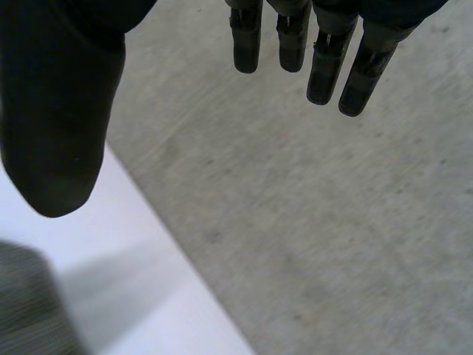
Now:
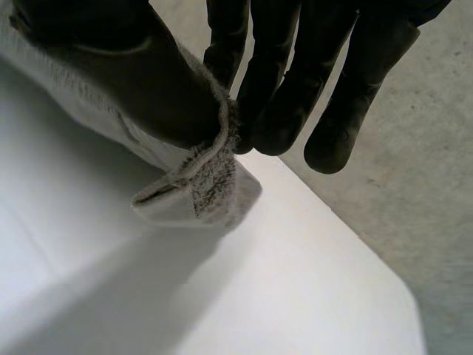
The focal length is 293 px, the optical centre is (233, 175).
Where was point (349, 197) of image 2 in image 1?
[271, 332]
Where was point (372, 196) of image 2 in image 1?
[298, 336]
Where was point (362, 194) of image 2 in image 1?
[287, 331]
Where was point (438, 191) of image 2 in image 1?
[373, 344]
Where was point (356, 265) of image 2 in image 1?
out of view
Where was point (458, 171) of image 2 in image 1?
[395, 323]
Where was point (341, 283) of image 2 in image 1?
out of view
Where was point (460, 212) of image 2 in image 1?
out of view
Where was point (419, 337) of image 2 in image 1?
out of view
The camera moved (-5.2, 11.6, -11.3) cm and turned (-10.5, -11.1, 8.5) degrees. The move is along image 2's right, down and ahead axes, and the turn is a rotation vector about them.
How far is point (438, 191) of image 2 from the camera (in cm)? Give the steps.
Match in image 1: (373, 344)
Lens distortion: small
Corrected for the turn = (373, 344) rotated by (10.5, 11.1, -8.5) degrees = (457, 268)
Parallax in y = 268 − 191 = 77 px
Pixels from centre = 268 − 175 = 93 px
Depth = (focal length × move down − pixels from centre × move ahead) ÷ parallax = (293 × 11.6 − 93 × (-11.3)) ÷ 77 = (3398.8 − (-1050.9)) ÷ 77 = 4449.7 ÷ 77 = 57.8 cm
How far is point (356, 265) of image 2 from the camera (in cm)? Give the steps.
Match in image 1: out of view, so can't triangulate
Depth by eye ≈ 56.8 cm
